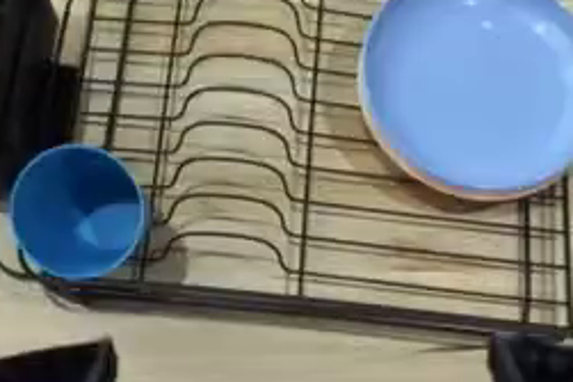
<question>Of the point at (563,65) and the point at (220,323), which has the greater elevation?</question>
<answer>point at (563,65)</answer>
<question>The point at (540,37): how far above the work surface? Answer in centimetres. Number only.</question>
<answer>5.2</answer>
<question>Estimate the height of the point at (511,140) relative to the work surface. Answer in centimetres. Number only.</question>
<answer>3.9</answer>
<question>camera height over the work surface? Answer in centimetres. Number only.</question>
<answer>56.4</answer>
